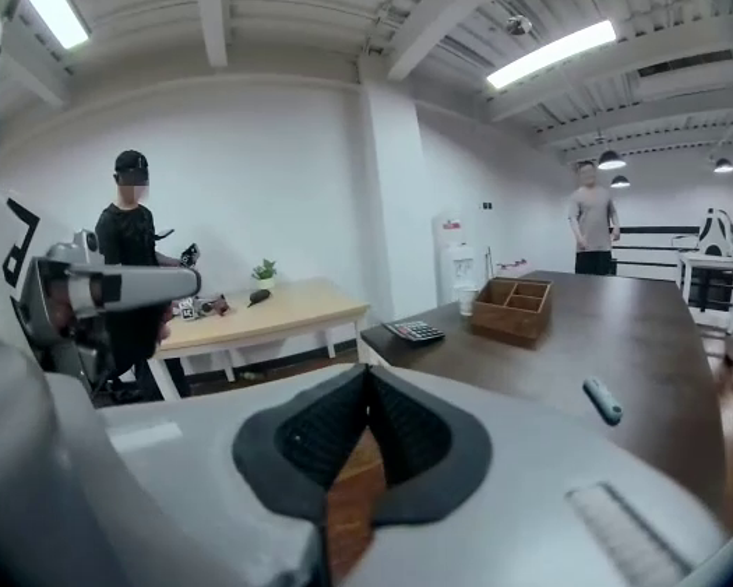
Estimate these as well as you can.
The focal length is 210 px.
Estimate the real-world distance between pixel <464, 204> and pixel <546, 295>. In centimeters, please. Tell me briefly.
From pixel <464, 204> to pixel <546, 295> it is 221.6 centimeters.
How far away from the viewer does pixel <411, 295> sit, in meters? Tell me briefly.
Measured from the camera, pixel <411, 295> is 1.917 meters away.
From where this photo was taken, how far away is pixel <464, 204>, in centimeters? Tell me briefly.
Pixel <464, 204> has a depth from the camera of 224.4 centimeters.
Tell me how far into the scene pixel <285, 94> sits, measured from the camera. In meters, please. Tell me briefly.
Pixel <285, 94> appears at a camera distance of 1.256 meters.
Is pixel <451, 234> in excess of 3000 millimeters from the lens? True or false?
False
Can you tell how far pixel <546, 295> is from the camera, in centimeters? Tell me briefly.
The z-distance from the camera to pixel <546, 295> is 43.7 centimeters.
